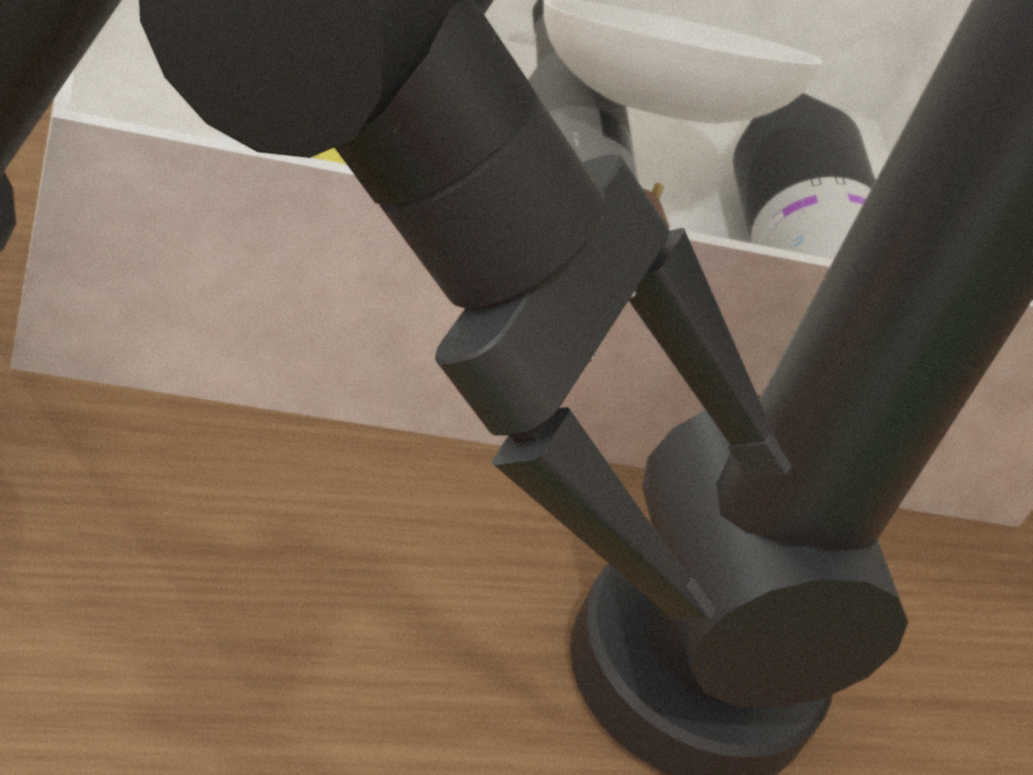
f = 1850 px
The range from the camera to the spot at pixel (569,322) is 24.8 in.
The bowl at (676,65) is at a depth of 40.9 in.
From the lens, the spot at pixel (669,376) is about 39.8 in away.
